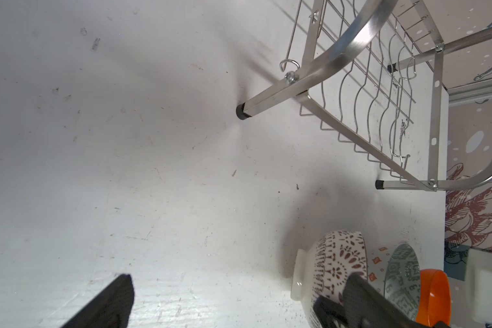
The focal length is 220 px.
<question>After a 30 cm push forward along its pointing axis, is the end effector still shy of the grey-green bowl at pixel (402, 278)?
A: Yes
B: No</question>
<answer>B</answer>
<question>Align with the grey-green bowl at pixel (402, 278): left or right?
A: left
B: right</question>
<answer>B</answer>
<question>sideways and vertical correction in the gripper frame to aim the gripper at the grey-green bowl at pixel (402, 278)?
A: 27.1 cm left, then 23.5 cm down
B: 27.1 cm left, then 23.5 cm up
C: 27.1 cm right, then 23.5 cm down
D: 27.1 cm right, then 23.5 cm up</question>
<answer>C</answer>
